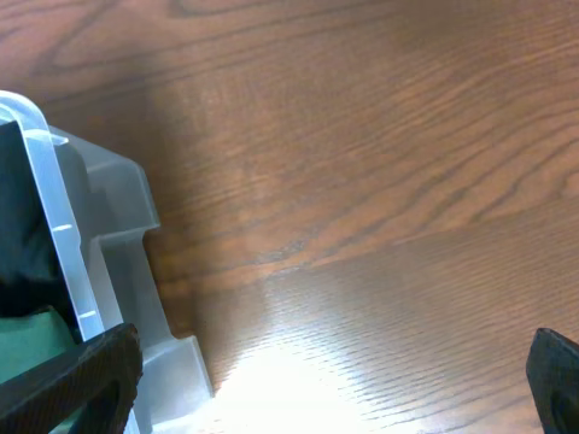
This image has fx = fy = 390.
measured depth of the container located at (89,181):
26.8 cm
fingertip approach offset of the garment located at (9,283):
11.4 cm
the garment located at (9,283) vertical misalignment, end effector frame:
Down by 5.8 cm
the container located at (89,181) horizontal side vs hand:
Left
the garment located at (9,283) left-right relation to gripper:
Left
